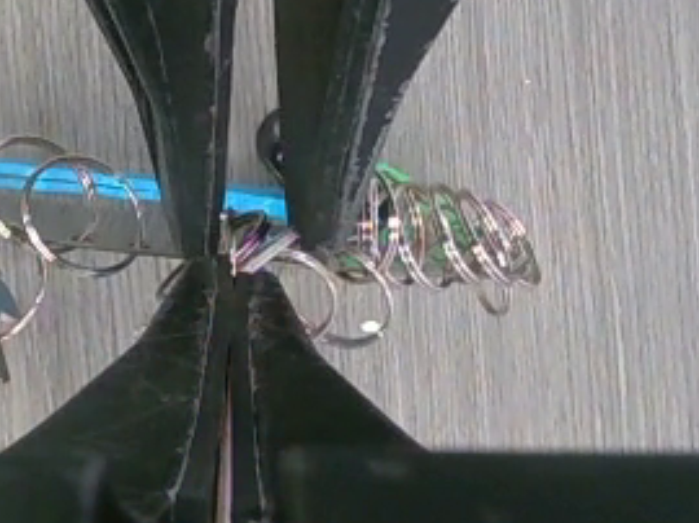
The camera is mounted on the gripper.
**Question:** For this image, determine the depth of the spot at 573,319. Measure in centimeters. No need to be exact.
**Answer:** Around 35 cm.

**Question:** Estimate the camera's range to the spot at 156,260. Measure in centimeters. No need to be exact.
**Answer:** Around 29 cm.

**Question:** Which is nearer in depth, the spot at 143,477 or the spot at 306,363?
**Answer:** The spot at 143,477.

**Question:** How far is the spot at 557,456 from where the picture was taken (centimeters)? No need to be exact.
**Answer:** Around 4 cm.

**Question:** What is the depth value of the spot at 552,410 (centimeters)? No need to be exact.
**Answer:** Around 35 cm.

**Question:** Looking at this photo, what's the depth of the spot at 376,361 (centimeters)? No need to be exact.
**Answer:** Around 32 cm.

**Question:** Distance, the spot at 573,319 to the spot at 557,456 (centimeters)? No need to be exact.
**Answer:** Around 32 cm.

**Question:** What's the straight distance from the spot at 306,363 over to the spot at 376,361 (centimeters)? No need to be exact.
**Answer:** Around 22 cm.

